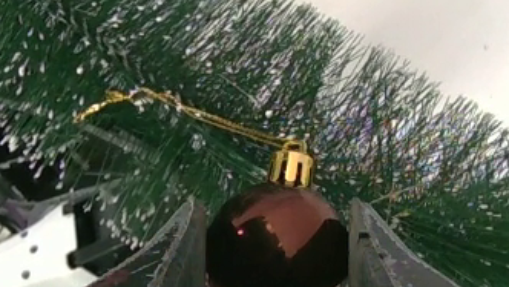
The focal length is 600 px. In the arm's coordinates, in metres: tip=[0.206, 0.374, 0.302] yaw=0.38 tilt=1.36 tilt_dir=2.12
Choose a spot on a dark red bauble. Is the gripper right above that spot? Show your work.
Dark red bauble: at (275, 240)
Where the gripper would land: (282, 215)
Error right in the image ≈ 0.005 m
Error up in the image ≈ -0.009 m
Image right, in the arm's axes = (cos(yaw), sin(yaw)) = (cos(0.38), sin(0.38)) = (0.929, 0.371)
Image up, in the arm's axes = (-sin(yaw), cos(yaw)) = (-0.371, 0.929)
Move = error right · image right + error up · image up = 0.005 · (0.929, 0.371) + (-0.009) · (-0.371, 0.929) = (0.008, -0.007) m
New position = tip + move = (0.206, 0.374) + (0.008, -0.007) = (0.214, 0.367) m
Distance to move = √(0.008² + (-0.007)²) = 0.011 m
Lined up (within 0.02 m)? 0.011 < 0.02, so yes
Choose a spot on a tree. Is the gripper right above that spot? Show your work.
Tree: at (60, 2)
Where the gripper would land: (282, 215)
Error right in the image ≈ -0.043 m
Error up in the image ≈ 0.058 m
Image right, in the arm's axes = (cos(yaw), sin(yaw)) = (cos(0.38), sin(0.38)) = (0.929, 0.371)
Image up, in the arm's axes = (-sin(yaw), cos(yaw)) = (-0.371, 0.929)
Move = error right · image right + error up · image up = -0.043 · (0.929, 0.371) + 0.058 · (-0.371, 0.929) = (-0.061, 0.038) m
New position = tip + move = (0.206, 0.374) + (-0.061, 0.038) = (0.145, 0.412) m
Distance to move = √((-0.061)² + 0.038²) = 0.072 m
Lined up (within 0.02 m)? 0.072 ≥ 0.02, so no
